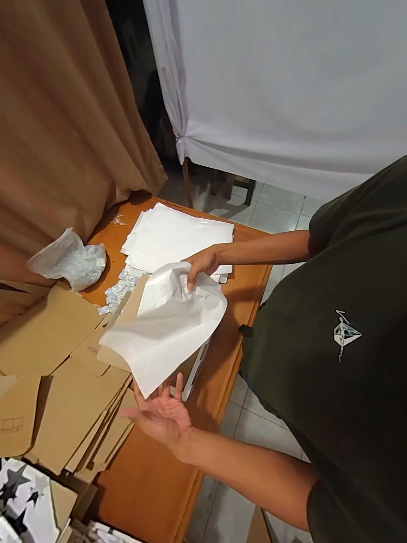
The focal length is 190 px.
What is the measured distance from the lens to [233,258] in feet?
1.543

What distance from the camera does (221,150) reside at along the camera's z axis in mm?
923

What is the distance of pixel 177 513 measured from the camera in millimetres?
585

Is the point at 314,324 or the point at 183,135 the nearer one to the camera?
the point at 314,324

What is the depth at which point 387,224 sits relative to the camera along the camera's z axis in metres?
0.201

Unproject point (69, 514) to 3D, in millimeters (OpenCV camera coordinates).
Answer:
(-315, 568, 449)

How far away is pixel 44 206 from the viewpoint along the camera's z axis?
652mm

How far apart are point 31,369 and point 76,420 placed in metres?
0.213

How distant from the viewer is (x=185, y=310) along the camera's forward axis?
440 mm

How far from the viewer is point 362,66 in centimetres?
52.7

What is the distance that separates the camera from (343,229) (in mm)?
272

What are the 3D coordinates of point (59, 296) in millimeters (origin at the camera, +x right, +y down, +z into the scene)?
(-558, 95, 743)

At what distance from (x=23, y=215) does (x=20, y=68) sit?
0.349m

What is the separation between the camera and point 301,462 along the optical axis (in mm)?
331

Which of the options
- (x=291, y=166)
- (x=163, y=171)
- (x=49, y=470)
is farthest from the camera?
(x=163, y=171)

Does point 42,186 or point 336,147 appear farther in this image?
point 336,147

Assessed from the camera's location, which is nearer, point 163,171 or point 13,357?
point 13,357

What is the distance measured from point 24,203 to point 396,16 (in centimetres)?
104.5

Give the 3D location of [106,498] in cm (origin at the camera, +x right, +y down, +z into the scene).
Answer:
(-28.7, 67.0, 56.6)

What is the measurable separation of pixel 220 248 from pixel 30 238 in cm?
63.0

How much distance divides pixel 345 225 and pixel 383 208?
0.051m

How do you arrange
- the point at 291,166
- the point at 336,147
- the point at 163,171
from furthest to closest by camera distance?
the point at 163,171 > the point at 291,166 > the point at 336,147

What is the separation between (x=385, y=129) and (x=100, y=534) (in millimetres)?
1546
